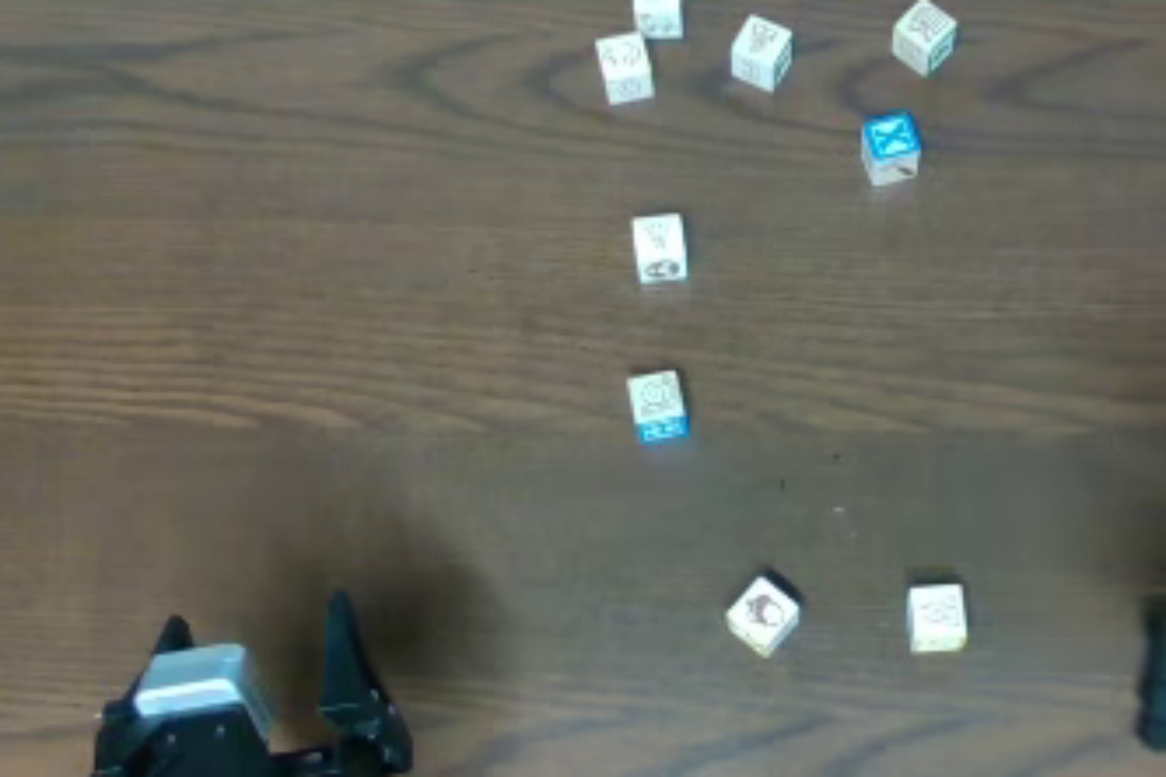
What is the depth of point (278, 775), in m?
0.684
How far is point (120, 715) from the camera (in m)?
0.704
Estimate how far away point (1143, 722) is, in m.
0.716
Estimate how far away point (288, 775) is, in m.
0.683
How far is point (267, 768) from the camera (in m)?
0.692
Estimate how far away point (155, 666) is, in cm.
72.4
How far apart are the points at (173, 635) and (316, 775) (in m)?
0.115
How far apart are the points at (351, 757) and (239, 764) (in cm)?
4.7
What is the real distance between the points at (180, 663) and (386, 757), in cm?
11.1
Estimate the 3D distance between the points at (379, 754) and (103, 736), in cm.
11.8
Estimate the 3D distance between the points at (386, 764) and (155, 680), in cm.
10.9
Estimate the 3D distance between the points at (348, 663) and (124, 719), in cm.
9.9
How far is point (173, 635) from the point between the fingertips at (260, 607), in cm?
4.1
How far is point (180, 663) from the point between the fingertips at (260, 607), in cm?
4.5
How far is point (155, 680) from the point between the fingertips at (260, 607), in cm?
6.0
